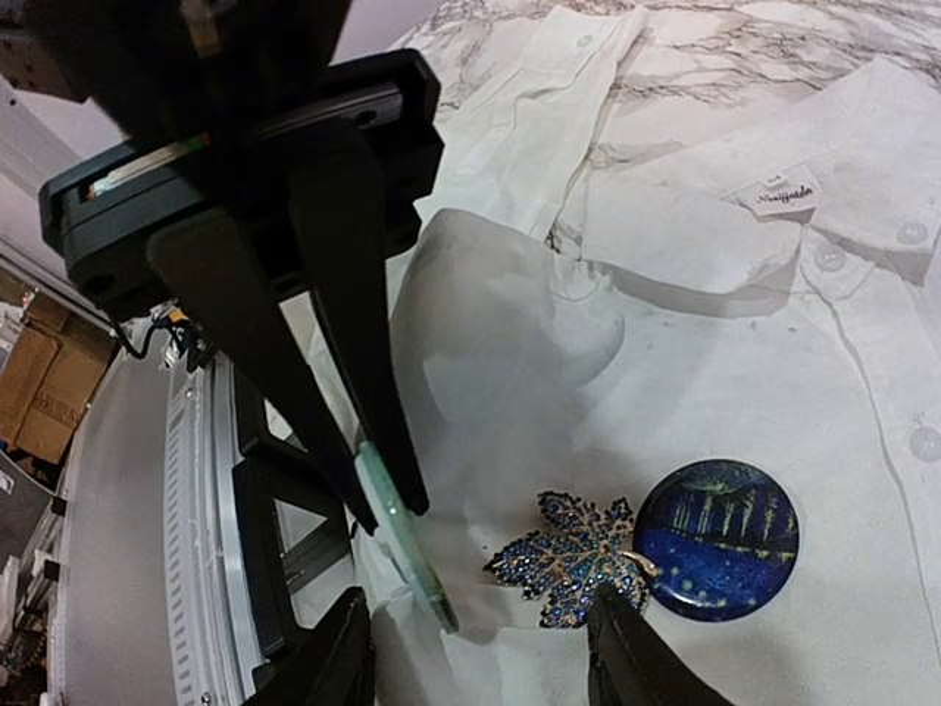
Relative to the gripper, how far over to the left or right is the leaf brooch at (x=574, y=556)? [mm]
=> Roughly 25 millimeters right for the leaf brooch at (x=574, y=556).
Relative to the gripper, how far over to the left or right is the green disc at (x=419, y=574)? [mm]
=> Roughly 11 millimeters left for the green disc at (x=419, y=574).
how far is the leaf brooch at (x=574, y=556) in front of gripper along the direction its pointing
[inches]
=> About 1 inch, forward only.
